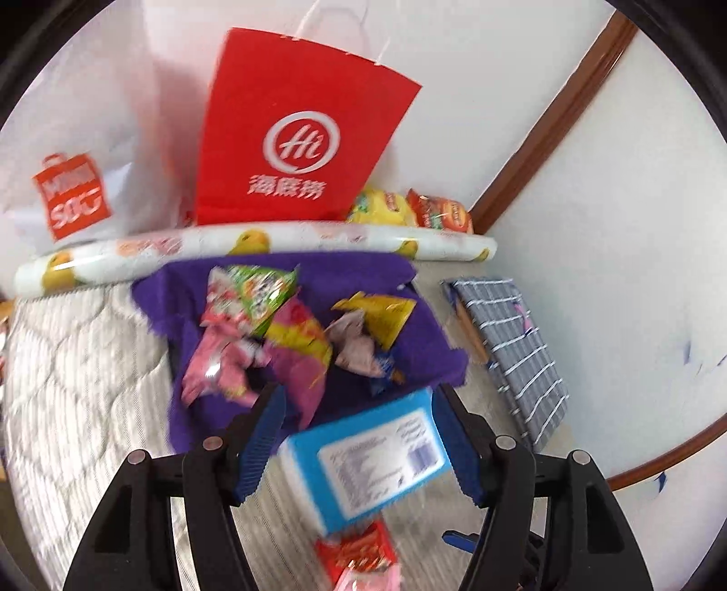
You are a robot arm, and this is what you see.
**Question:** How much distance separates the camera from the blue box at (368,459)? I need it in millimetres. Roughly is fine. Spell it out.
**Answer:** two hundred eleven millimetres

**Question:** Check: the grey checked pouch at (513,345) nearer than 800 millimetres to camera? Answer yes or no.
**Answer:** yes

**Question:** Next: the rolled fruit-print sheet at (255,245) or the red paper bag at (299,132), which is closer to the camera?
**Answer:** the red paper bag

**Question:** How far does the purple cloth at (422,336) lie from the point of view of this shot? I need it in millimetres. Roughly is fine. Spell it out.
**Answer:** three hundred seventy-eight millimetres

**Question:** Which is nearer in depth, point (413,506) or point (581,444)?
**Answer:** point (413,506)

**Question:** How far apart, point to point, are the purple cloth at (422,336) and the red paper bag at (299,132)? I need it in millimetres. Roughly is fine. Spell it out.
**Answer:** three hundred one millimetres

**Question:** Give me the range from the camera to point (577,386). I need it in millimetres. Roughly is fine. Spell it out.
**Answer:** five hundred fifty-two millimetres

